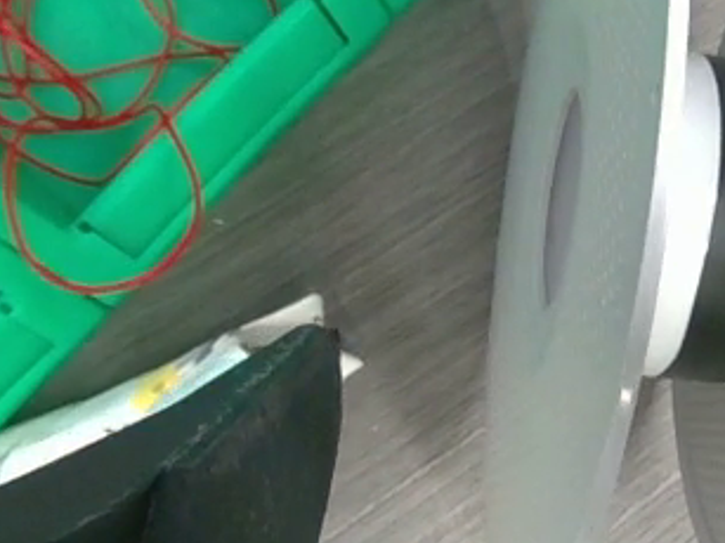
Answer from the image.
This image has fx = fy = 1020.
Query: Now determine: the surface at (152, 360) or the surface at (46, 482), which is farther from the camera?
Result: The surface at (152, 360).
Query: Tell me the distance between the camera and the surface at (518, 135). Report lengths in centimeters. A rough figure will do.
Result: Roughly 31 cm.
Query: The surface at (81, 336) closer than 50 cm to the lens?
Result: Yes.
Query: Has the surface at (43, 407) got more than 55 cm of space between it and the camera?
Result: No.
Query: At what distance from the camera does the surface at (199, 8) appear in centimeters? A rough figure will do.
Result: Roughly 35 cm.
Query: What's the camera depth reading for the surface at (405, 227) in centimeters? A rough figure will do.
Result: Roughly 35 cm.
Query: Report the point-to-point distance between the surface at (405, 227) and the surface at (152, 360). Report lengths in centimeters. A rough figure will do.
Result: Roughly 9 cm.
